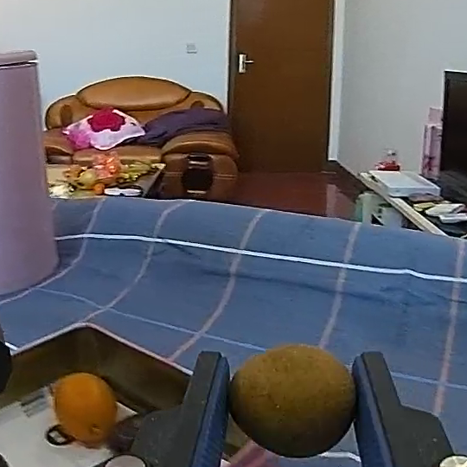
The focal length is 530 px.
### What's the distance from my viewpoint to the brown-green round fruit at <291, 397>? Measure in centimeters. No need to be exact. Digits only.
10

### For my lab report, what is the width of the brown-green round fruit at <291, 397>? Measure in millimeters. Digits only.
26

